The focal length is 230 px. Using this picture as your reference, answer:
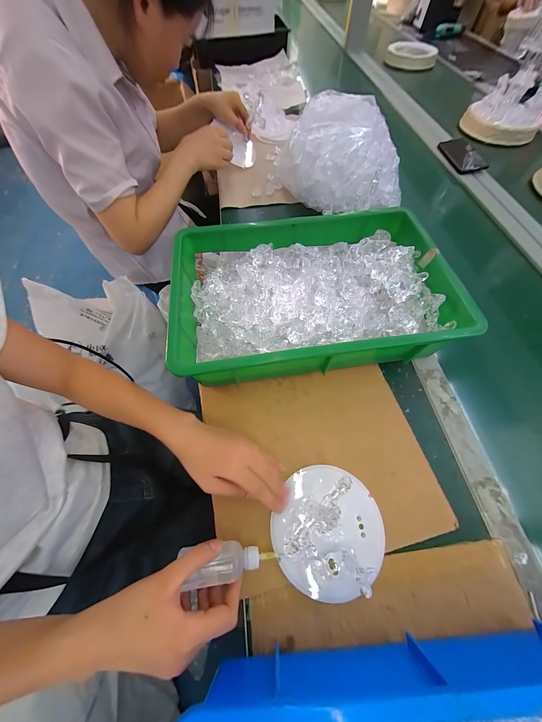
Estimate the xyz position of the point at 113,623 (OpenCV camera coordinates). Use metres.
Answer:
(-0.129, 0.215, 0.190)

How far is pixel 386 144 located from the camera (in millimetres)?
470

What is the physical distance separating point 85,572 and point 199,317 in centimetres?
39.1

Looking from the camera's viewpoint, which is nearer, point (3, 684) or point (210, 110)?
point (3, 684)

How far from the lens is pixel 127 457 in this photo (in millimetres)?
381

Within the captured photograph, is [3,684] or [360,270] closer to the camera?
[3,684]

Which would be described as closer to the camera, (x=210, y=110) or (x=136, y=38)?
(x=136, y=38)

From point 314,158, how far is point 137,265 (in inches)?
20.11

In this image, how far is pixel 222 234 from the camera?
1.332 feet

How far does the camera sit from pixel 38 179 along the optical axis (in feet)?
1.553

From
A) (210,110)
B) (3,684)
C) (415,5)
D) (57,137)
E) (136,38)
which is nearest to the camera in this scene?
(3,684)

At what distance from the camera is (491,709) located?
16.1 centimetres

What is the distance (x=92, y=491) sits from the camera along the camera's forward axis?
326 millimetres

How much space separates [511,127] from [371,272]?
2.537ft

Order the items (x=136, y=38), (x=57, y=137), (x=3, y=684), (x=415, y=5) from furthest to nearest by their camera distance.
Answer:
(x=415, y=5) > (x=136, y=38) > (x=57, y=137) > (x=3, y=684)

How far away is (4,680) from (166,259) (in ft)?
2.477

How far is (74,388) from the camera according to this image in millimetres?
303

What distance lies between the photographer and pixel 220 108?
0.610 metres

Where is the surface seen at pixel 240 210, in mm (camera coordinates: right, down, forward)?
(-77, -380, 586)

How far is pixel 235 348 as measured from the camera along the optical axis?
1.141 ft

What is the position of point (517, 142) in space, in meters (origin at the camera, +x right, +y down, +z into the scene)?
(0.713, -0.634, 0.674)

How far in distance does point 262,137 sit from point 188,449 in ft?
3.095

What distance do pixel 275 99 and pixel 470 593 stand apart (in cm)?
137.0
